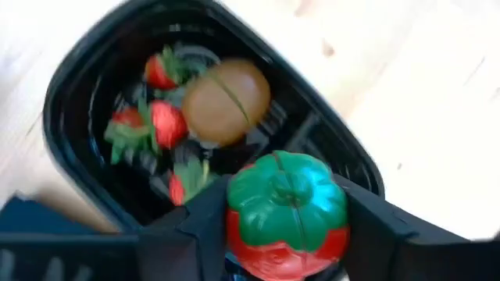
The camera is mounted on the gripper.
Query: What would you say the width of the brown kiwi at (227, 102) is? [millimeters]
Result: About 65 mm.
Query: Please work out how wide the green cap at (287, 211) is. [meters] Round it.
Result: About 0.04 m.
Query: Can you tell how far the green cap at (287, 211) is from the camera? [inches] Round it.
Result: About 3 in.
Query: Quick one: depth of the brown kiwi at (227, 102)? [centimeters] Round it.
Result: About 17 cm.
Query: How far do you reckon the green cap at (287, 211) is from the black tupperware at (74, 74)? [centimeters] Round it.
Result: About 16 cm.
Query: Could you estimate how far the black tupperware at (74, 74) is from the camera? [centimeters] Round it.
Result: About 15 cm.
